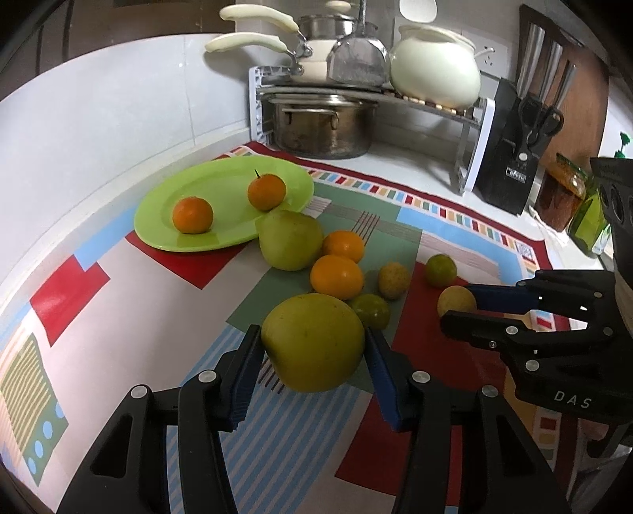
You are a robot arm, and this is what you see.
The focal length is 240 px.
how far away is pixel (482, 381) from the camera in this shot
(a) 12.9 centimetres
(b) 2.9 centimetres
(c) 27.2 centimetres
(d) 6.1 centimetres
a
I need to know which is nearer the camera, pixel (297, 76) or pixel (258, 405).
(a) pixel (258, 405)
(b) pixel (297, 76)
a
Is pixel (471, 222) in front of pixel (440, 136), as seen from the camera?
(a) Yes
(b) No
a
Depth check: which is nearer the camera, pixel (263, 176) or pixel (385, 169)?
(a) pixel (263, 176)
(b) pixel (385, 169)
a
